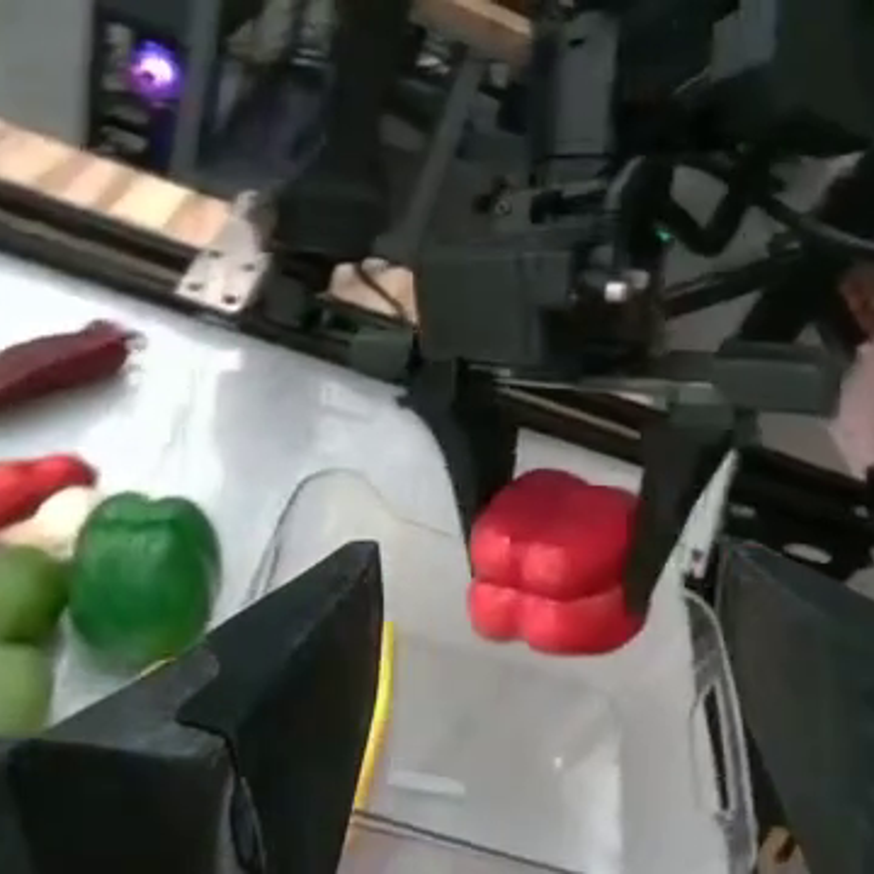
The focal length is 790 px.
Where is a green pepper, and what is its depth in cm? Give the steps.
Location: (144, 557)
Edge pixels: (71, 580), (217, 580)
Span in the image = 217 − 71 = 146 px
Real span ≈ 6.8 cm
Depth = focal length × real span ÷ span in the image = 790 × 6.8 ÷ 146 = 36.8 cm
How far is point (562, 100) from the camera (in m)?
0.273
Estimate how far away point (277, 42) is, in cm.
251.7
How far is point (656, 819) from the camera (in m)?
0.470
